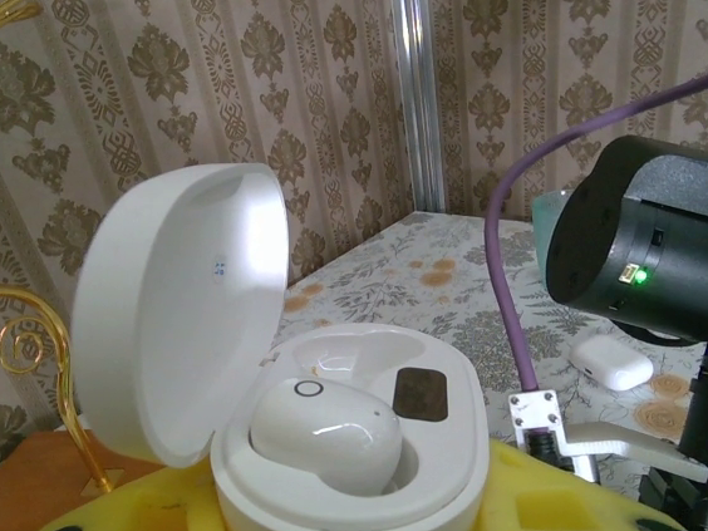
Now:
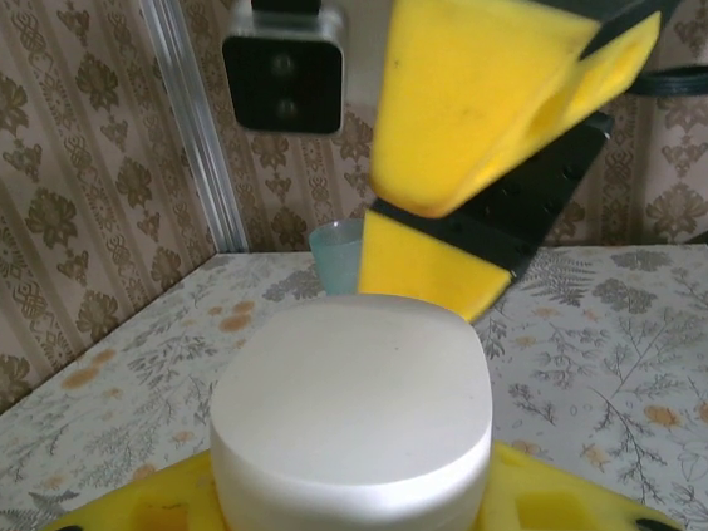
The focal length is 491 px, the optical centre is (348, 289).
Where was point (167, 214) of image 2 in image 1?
[378, 166]
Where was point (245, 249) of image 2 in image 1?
[442, 210]
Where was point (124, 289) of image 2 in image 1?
[333, 231]
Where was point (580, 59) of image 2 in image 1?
out of view
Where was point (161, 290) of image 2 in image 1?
[362, 238]
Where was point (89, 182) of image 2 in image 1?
[320, 128]
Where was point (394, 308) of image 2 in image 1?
moved
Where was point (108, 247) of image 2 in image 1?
[326, 191]
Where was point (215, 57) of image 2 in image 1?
[449, 11]
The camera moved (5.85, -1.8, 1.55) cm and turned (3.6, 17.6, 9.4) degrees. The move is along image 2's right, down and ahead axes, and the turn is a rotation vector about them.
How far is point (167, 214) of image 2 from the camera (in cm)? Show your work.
In image 1: (378, 166)
Lens distortion: small
Without the rotation = (378, 166) rotated by (-3.6, -17.6, -9.4) degrees = (207, 204)
Shift in x = 207 - 167 = 40 px
Pixels from centre = 207 - 348 = -141 px
Depth = (focal length * move right - pixels from centre * move ahead) / shift = (491 * 5.85 - (-141) * 1.55) / 40 = (2872.35 - (-218.55)) / 40 = 3090.9 / 40 = 77.3 cm
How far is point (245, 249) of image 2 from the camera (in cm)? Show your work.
In image 1: (442, 210)
Lens distortion: small
Without the rotation = (442, 210) rotated by (-3.6, -17.6, -9.4) degrees = (279, 240)
Shift in x = 279 - 245 = 34 px
Pixels from centre = 279 - 348 = -69 px
Depth = (focal length * move right - pixels from centre * move ahead) / shift = (491 * 5.85 - (-69) * 1.55) / 34 = (2872.35 - (-106.95)) / 34 = 2979.3 / 34 = 87.6 cm
